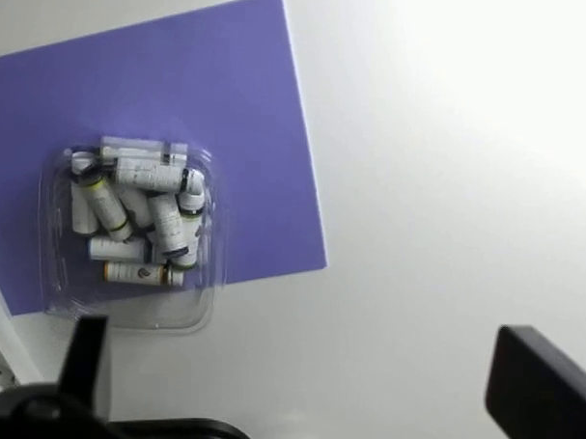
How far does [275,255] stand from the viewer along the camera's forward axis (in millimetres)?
690

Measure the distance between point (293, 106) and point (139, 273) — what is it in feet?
0.688

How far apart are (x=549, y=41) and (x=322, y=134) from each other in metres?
0.189

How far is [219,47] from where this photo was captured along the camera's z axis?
1.945 ft

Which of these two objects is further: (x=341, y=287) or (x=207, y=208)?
(x=341, y=287)

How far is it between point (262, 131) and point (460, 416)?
40.1cm

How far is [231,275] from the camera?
696 mm

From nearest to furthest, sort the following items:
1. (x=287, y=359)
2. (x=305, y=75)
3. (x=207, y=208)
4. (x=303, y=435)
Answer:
(x=305, y=75) → (x=207, y=208) → (x=287, y=359) → (x=303, y=435)

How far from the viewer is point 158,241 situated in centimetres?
63.8

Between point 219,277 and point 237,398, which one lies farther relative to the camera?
point 237,398

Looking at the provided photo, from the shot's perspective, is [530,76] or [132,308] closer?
[530,76]

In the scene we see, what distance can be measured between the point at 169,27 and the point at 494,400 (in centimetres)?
48.2

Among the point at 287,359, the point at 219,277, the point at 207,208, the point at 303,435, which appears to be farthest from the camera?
the point at 303,435

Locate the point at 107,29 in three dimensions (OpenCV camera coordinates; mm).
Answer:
(-153, -157, 577)

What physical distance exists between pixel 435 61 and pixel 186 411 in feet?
1.459

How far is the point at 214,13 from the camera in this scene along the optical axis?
1.902 ft

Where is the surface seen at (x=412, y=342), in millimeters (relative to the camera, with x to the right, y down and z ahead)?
(120, 127, 754)

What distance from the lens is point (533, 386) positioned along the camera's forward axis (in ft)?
0.492

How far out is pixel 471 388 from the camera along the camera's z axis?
0.789 meters

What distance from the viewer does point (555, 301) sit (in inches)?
29.28

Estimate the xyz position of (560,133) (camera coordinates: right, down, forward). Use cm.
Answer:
(22.3, -7.2, 65.9)

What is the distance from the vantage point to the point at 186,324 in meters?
0.718

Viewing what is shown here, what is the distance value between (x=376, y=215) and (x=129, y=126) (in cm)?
24.2
